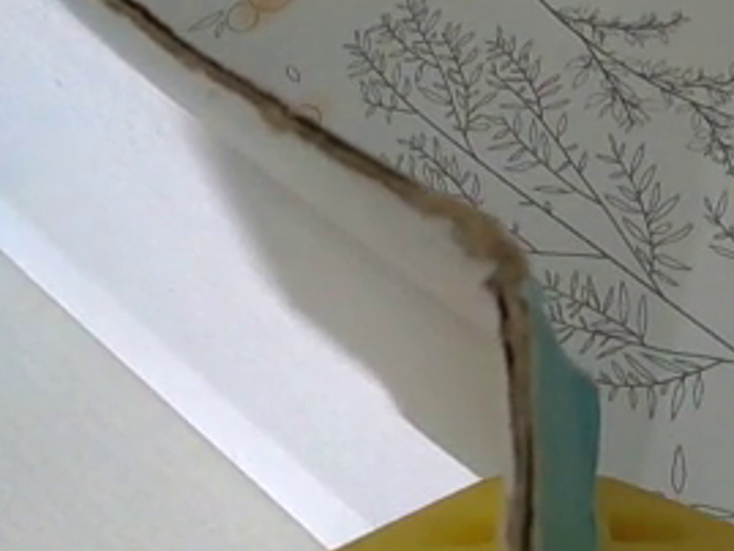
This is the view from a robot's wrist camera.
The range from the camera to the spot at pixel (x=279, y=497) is 9 in.
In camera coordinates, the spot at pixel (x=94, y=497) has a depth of 10 in.
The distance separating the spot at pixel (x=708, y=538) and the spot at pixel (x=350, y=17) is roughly 9 in.
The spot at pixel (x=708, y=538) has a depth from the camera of 3 in.
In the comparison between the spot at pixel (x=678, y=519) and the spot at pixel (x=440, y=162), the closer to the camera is the spot at pixel (x=678, y=519).
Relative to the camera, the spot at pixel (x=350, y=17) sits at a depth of 11 in.
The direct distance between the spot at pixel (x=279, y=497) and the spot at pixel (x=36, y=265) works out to 3 in.
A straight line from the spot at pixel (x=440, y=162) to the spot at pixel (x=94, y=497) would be 4 in long.
